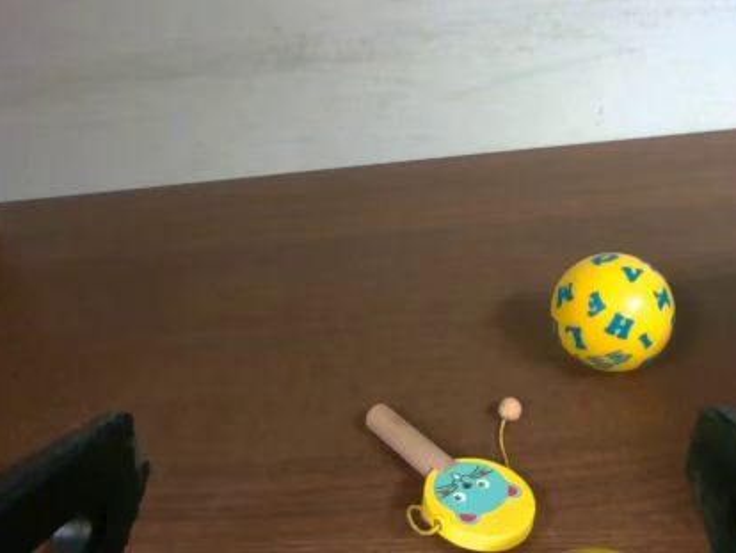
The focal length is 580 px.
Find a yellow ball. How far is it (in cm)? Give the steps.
Position in the image: (610, 304)
Endpoints: (552, 312), (674, 312)
Apparent size = 674 − 552 = 122 px
Actual size ≈ 6.7 cm
Depth = focal length × actual size ÷ apparent size = 580 × 6.7 ÷ 122 = 31.9 cm
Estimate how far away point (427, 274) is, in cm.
45.0
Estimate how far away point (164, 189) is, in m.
0.659
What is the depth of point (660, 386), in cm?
32.4
